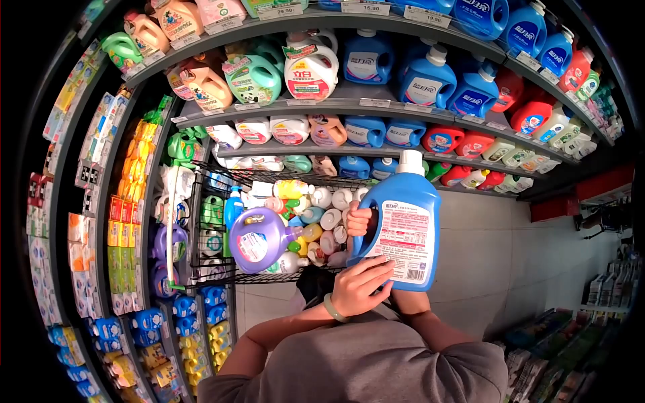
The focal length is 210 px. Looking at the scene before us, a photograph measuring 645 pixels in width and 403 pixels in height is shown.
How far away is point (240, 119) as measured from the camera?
0.874 metres

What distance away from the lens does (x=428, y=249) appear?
0.337 metres

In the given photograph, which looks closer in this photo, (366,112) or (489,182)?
(366,112)

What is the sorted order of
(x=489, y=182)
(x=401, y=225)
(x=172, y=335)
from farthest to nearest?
(x=489, y=182) → (x=172, y=335) → (x=401, y=225)

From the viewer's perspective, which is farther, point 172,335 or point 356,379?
point 172,335

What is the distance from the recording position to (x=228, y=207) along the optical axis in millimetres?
829

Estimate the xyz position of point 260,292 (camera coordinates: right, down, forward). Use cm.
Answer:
(-59.3, 70.9, 149.3)

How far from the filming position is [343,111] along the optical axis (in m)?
0.756

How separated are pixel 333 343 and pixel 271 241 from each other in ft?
1.836

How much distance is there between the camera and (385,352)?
220mm

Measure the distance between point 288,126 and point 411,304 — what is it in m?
0.906

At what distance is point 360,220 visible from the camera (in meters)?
0.415

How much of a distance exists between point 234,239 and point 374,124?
2.523ft

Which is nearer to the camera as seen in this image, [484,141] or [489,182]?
[484,141]

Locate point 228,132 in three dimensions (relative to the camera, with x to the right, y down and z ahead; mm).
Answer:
(-544, -376, 925)

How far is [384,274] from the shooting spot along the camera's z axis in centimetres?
33.1

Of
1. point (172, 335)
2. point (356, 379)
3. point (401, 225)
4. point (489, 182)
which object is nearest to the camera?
point (356, 379)

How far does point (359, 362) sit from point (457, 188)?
1.635 metres

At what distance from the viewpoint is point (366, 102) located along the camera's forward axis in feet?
2.126

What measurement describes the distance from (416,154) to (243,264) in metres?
0.719

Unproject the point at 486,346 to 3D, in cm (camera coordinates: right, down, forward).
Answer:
(20.6, 19.2, 16.9)

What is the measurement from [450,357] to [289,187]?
0.756 meters

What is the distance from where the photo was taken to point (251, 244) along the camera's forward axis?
74.1 cm
